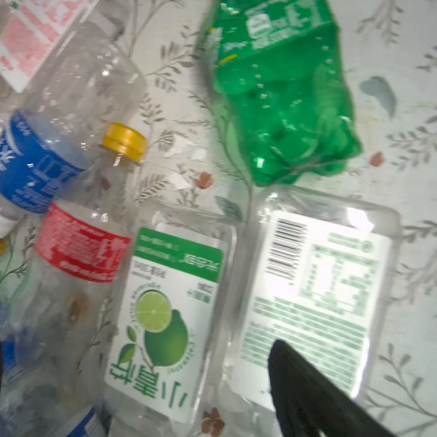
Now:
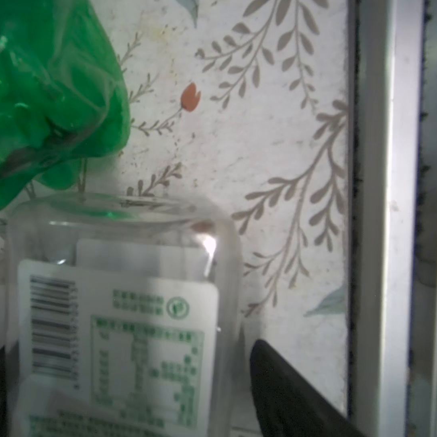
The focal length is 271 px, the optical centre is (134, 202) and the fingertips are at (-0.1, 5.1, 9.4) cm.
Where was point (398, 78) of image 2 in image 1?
out of view
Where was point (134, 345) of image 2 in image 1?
[335, 263]
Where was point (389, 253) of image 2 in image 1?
out of view
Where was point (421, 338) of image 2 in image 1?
out of view
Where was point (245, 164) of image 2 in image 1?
[408, 207]
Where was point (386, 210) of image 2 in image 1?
out of view
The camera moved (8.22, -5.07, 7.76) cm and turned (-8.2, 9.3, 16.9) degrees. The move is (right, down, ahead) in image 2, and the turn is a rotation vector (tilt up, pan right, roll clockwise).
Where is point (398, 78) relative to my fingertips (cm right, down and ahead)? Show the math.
In image 1: out of view, so can't triangulate
Depth ≈ 8.7 cm
Right of the camera ≈ 8.5 cm
Down from the camera ≈ -3.8 cm
Offset = (right, down, depth) - fingertips = (8.5, -3.8, 8.7) - (-0.1, 5.1, 9.4) = (8.6, -8.9, -0.7) cm
Would the fingertips close on that exact spot? no
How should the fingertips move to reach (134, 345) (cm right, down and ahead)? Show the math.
In image 1: (335, 263)
Lens distortion: small
Corrected for the turn = (335, 263) rotated by (8.2, -9.3, -16.9) degrees = (276, 172)
Disparity in y = 172 - 345 = -173 px
Pixels from centre = 172 - 202 = -30 px
Depth = (focal length × move down - pixels from centre × move ahead) / disparity = (271 × (-5.07) - (-30) × 7.76) / (-173) = (-1373.97 - (-232.8)) / (-173) = -1141.17 / (-173) = 6.6 cm
Right of the camera ≈ 0.0 cm
Down from the camera ≈ 3.2 cm
Offset = (right, down, depth) - fingertips = (0.0, 3.2, 6.6) - (-0.1, 5.1, 9.4) = (0.1, -1.9, -2.8) cm
Would the fingertips close on that exact spot? no
